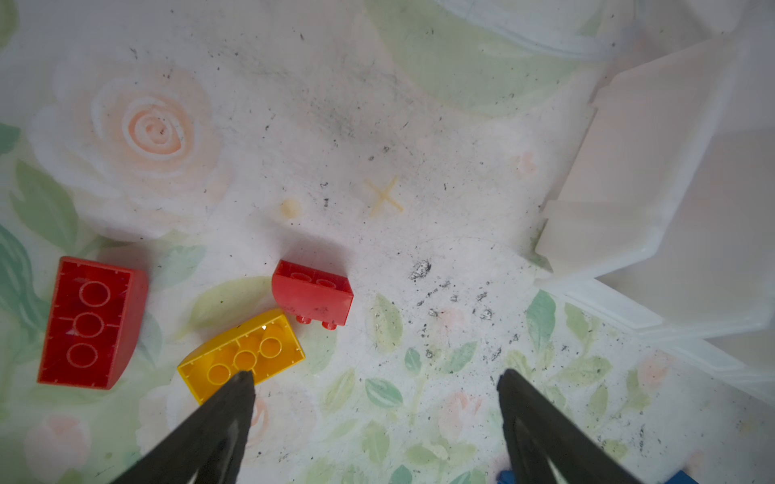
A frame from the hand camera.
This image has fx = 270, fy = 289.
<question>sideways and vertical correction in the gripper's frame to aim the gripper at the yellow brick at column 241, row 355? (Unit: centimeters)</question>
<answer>Left by 8.2 cm, down by 4.6 cm.</answer>
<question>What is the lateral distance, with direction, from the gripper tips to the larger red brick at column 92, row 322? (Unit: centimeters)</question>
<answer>Left by 15.1 cm.</answer>
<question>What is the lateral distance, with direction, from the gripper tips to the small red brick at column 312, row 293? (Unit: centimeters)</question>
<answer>Left by 3.8 cm.</answer>
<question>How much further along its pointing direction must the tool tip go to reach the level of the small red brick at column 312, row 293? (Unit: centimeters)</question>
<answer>~6.2 cm.</answer>
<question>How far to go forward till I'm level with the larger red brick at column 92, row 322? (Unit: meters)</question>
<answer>~0.046 m.</answer>
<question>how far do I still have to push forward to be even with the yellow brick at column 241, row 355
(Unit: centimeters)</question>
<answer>~5.2 cm.</answer>
